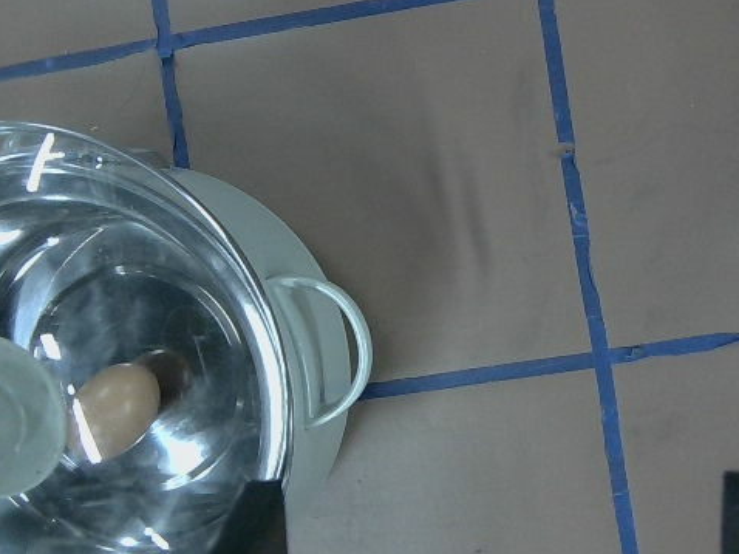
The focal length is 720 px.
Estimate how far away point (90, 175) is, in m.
0.330
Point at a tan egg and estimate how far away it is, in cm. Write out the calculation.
Pixel: (113, 409)
Endpoints: (71, 452), (151, 372)
Size in the image = sqrt((151 - 71)^2 + (452 - 372)^2) = 113 px
Actual size ≈ 6.1 cm
Depth = focal length * actual size / size in the image = 720 * 6.1 / 113 = 38.9 cm
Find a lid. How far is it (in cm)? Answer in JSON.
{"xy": [87, 262], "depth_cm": 40.8}
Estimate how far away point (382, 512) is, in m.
0.450
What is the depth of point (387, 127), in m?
0.446
